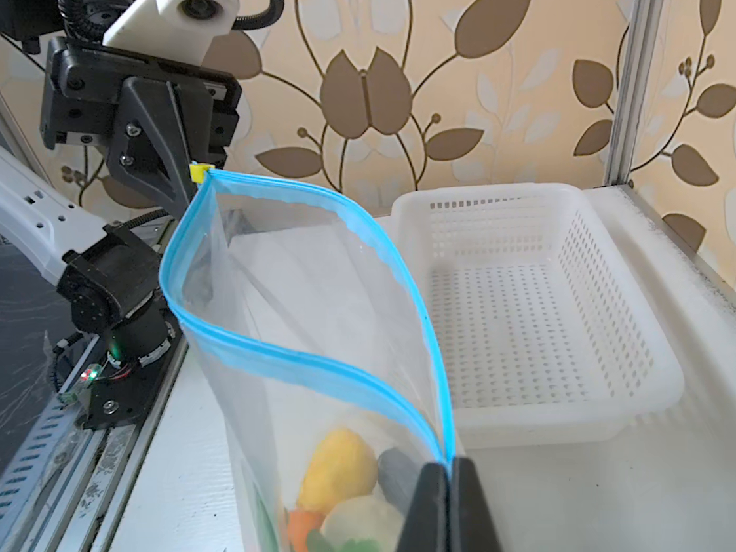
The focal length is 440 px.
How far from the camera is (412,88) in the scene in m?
0.72

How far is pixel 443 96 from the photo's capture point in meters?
0.73

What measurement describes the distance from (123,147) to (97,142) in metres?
0.02

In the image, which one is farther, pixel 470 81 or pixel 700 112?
pixel 470 81

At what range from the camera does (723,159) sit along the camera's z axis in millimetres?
526

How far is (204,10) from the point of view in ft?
0.82

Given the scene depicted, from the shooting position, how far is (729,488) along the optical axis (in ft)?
1.19

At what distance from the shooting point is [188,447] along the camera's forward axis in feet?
1.67

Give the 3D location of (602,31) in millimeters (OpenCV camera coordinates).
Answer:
(397, -388, 660)

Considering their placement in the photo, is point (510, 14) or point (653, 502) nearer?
point (653, 502)

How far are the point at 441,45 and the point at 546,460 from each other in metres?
0.58

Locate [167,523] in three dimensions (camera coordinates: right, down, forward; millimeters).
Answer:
(-173, 205, 455)

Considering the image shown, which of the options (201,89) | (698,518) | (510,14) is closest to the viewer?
(201,89)

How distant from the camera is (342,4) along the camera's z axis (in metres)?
0.65

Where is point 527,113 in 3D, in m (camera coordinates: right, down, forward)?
(0.293, -0.278, 0.744)

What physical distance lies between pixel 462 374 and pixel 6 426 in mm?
496

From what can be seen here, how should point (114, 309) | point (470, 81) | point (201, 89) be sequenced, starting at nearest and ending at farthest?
point (201, 89), point (114, 309), point (470, 81)

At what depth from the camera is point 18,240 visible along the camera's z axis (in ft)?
1.62

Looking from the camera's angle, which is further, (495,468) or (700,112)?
(700,112)

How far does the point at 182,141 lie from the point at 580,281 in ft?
1.51

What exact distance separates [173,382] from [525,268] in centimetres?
47.0

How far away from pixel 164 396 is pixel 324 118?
17.72 inches

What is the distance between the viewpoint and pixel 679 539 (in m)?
0.35
